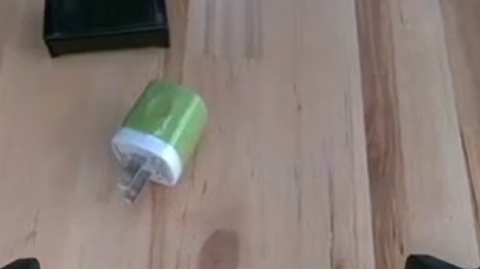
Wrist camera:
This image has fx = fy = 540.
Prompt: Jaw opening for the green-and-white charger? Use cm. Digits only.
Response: 3.2

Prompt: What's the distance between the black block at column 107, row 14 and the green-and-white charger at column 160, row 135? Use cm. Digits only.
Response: 8.4

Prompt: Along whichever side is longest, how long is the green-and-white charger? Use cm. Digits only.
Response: 5.4

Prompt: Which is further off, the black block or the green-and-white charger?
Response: black block

